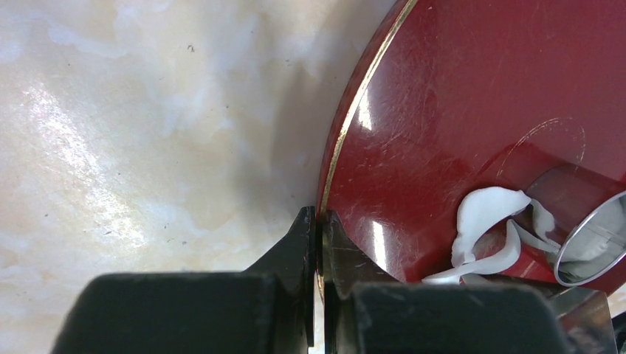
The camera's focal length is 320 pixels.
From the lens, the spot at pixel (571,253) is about 19 cm away.
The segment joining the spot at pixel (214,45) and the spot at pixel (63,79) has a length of 5 cm.
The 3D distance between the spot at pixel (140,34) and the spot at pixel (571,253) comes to 24 cm.
